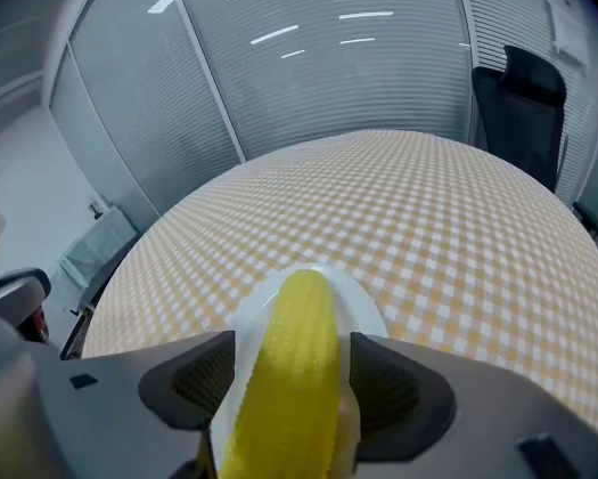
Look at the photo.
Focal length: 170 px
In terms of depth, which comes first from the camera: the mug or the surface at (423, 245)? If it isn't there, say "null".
null
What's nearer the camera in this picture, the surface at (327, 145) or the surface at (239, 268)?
the surface at (239, 268)
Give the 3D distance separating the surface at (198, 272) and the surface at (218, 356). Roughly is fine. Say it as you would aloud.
seventeen centimetres
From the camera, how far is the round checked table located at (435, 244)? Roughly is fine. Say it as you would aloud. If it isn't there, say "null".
sixteen centimetres
